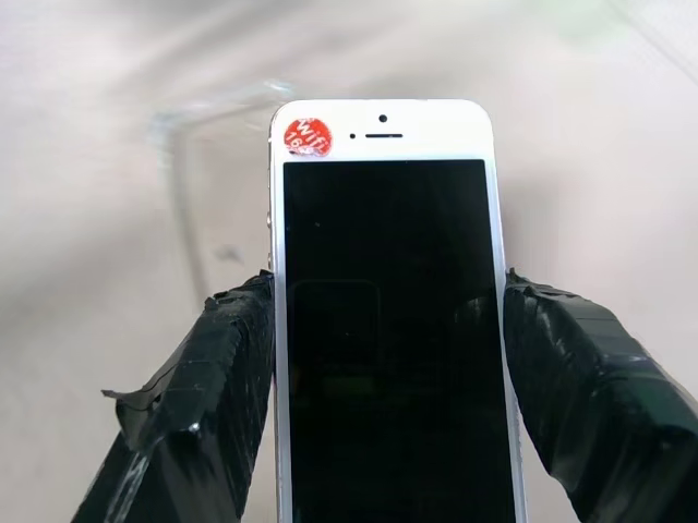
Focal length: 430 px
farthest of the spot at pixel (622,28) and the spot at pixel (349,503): the spot at pixel (622,28)
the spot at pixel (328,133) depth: 111 millimetres
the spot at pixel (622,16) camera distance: 191 millimetres
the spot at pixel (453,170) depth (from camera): 110 millimetres
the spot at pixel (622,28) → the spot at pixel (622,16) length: 7 millimetres
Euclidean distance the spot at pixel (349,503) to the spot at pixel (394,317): 41 millimetres
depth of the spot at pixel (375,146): 111 millimetres
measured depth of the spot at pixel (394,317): 100 millimetres
